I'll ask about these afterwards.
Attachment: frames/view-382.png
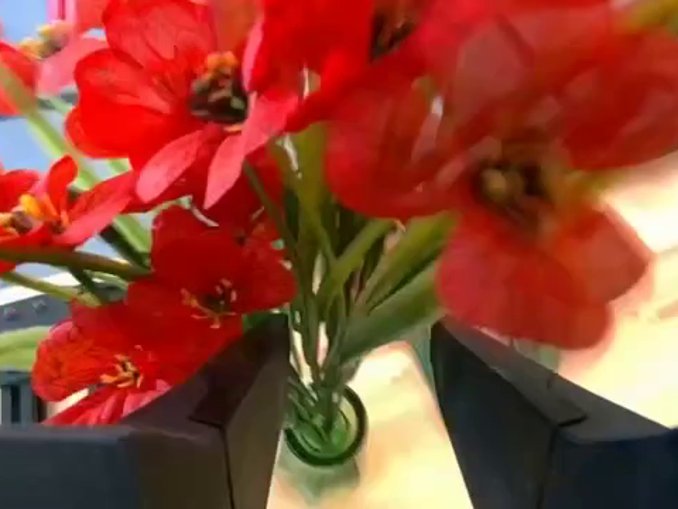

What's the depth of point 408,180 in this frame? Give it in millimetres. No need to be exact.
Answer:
76 millimeters
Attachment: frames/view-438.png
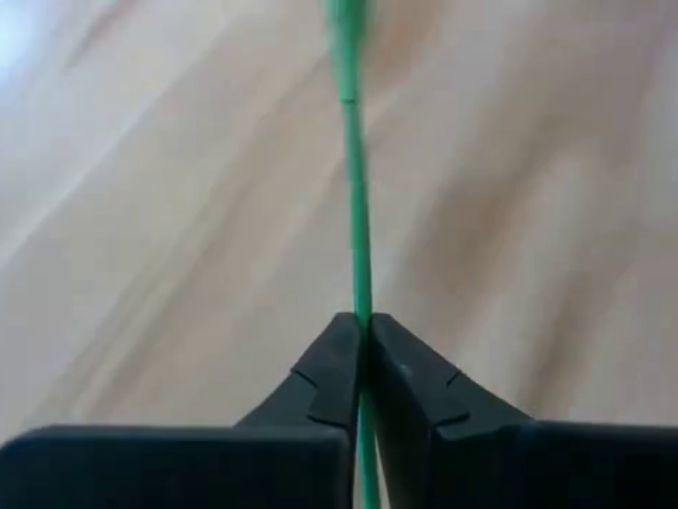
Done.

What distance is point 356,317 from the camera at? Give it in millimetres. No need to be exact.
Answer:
102 millimeters
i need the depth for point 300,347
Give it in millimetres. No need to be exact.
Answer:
181 millimeters
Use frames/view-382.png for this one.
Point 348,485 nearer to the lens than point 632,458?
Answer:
no
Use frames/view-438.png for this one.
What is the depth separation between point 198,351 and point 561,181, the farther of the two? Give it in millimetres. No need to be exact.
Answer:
54 millimeters
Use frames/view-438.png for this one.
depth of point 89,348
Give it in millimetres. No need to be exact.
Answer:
168 millimeters
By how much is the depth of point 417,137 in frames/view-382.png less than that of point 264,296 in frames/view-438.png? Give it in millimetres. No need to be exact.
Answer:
112 millimeters
